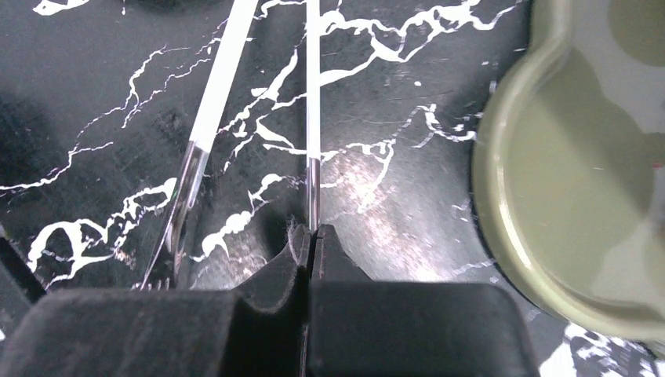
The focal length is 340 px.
the surface at column 212, row 195 to the surface at column 405, row 21 dist:
135 mm.
depth of the surface at column 405, row 21:
180 mm.
camera range to the surface at column 85, row 84:
164 mm.
sensor-to-surface at column 592, row 98 distance:
185 mm.
3D dist the surface at column 438, row 243 to the surface at column 592, row 98:
118 mm.
d(the surface at column 335, row 140, the surface at column 19, row 279):
164 mm.
